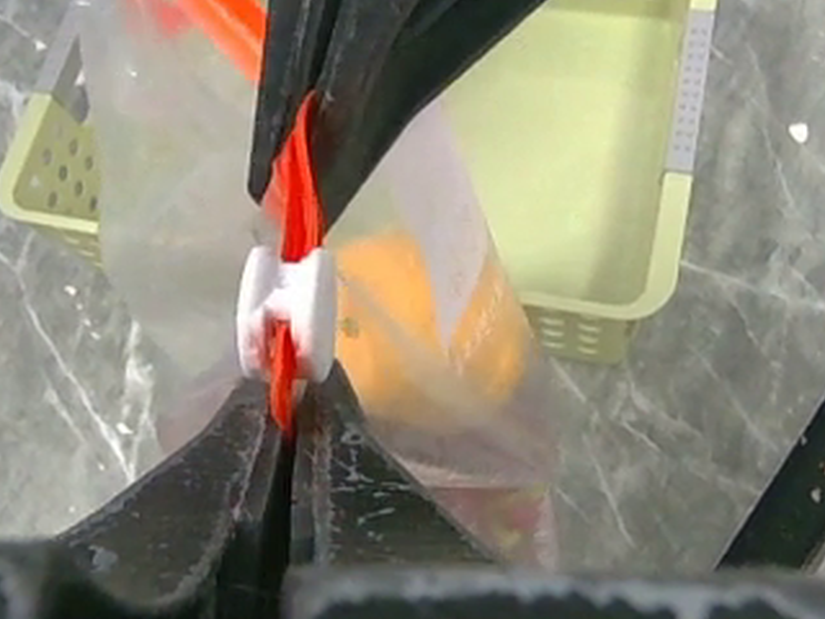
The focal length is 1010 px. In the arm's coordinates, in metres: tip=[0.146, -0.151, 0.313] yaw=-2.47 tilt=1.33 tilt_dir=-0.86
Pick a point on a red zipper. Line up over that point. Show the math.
Red zipper: at (292, 212)
Going straight down, the gripper lands at: (354, 379)
Error right in the image ≈ -0.008 m
Error up in the image ≈ 0.023 m
Image right, in the arm's axes = (cos(yaw), sin(yaw)) = (cos(-2.47), sin(-2.47)) = (-0.783, -0.622)
Image up, in the arm's axes = (-sin(yaw), cos(yaw)) = (0.622, -0.783)
Move = error right × image right + error up × image up = -0.008 × (-0.783, -0.622) + 0.023 × (0.622, -0.783) = (0.021, -0.013) m
Goal = tip + move = (0.146, -0.151) + (0.021, -0.013) = (0.167, -0.164) m
Length of the move = √(0.021² + (-0.013)²) = 0.025 m
Lined up to begin with (within 0.02 m)? 0.025 ≥ 0.02, so no
